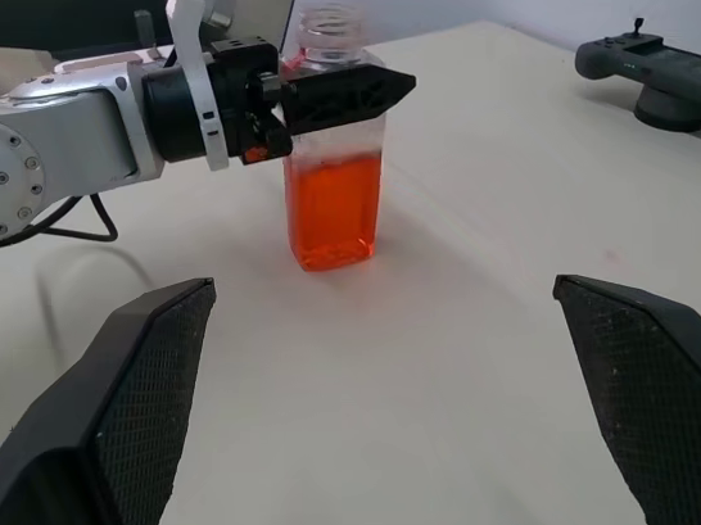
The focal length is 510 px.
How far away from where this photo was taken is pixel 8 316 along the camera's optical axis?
0.304 metres

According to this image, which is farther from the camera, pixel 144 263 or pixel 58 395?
pixel 144 263

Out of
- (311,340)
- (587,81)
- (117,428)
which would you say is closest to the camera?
(117,428)

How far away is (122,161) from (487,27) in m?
0.656

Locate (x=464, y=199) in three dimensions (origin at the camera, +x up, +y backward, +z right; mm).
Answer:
(50, -403, 90)

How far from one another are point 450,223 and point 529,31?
19.11 inches

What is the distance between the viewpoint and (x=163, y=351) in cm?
7.6

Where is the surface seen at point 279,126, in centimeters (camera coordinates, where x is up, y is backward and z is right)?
(6.9, -25.5, -3.6)

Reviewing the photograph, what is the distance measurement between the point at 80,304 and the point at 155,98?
14.7 centimetres

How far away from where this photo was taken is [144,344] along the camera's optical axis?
0.230 ft

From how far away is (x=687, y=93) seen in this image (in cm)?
46.2

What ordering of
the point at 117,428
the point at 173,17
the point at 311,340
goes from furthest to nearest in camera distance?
the point at 311,340 > the point at 173,17 > the point at 117,428

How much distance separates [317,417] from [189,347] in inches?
7.00

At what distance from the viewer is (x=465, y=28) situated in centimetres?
73.6

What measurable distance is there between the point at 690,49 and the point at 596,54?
5.15 inches

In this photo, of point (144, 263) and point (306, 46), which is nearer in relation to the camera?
point (306, 46)

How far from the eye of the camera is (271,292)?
32.3 centimetres

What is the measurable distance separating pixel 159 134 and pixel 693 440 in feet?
0.813

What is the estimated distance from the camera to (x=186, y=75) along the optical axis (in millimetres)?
239

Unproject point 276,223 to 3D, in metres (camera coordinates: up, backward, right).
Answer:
(0.029, -0.379, -0.055)

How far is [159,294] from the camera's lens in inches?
3.48

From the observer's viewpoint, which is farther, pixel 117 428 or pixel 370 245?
pixel 370 245

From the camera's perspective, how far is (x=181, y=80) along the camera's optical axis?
24.5 cm
